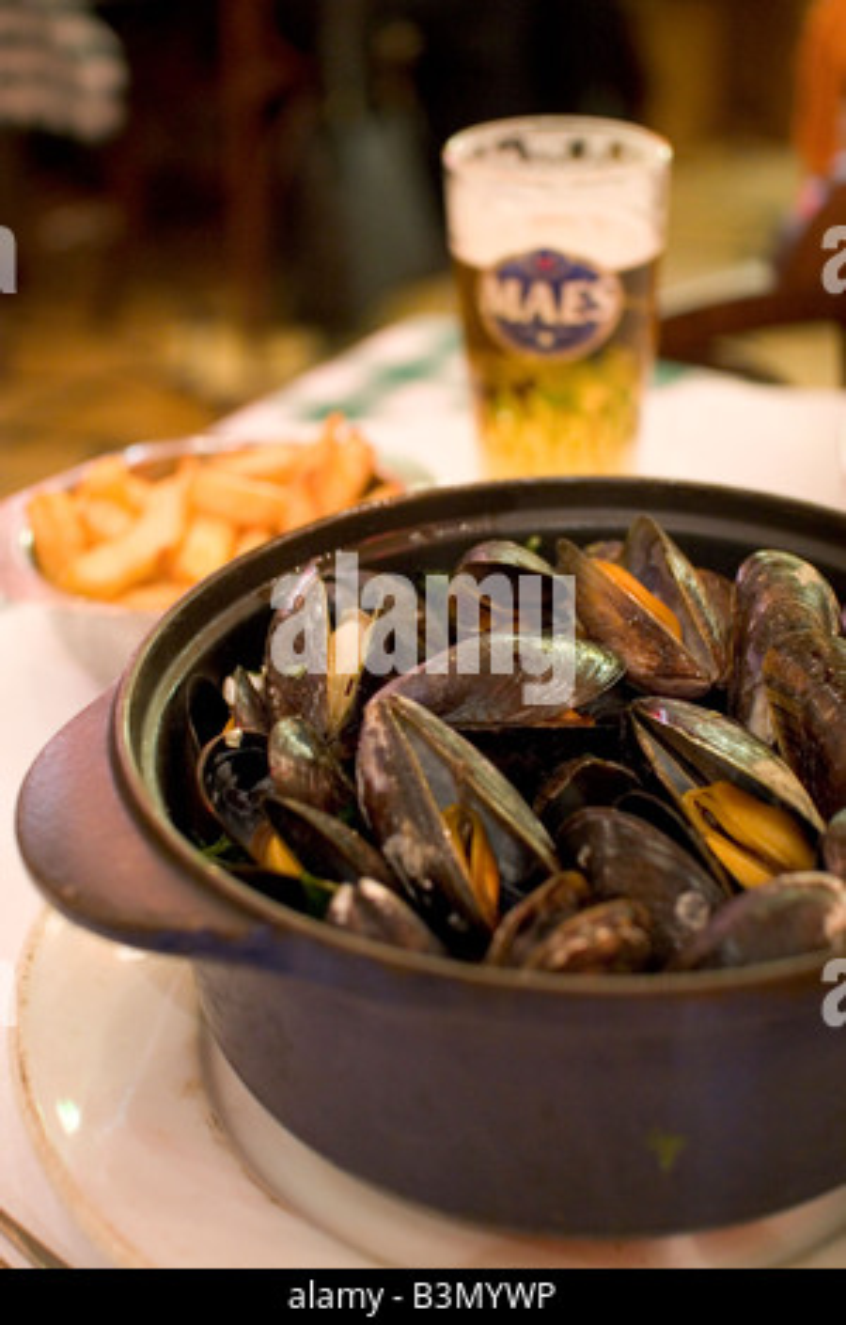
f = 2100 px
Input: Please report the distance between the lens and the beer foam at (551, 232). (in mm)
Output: In camera coordinates, the beer foam at (551, 232) has a depth of 682 millimeters.
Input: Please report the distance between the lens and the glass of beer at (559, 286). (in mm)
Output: In camera coordinates, the glass of beer at (559, 286) has a depth of 684 millimeters.
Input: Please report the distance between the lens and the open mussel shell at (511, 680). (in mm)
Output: In camera coordinates, the open mussel shell at (511, 680) has a depth of 510 millimeters.
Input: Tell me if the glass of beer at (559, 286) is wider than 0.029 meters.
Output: Yes
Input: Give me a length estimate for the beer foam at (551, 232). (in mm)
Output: The longest measurement of the beer foam at (551, 232) is around 69 millimeters.
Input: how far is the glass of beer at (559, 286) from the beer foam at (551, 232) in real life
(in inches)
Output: The direct distance between the beer foam at (551, 232) and the glass of beer at (559, 286) works out to 0.7 inches.
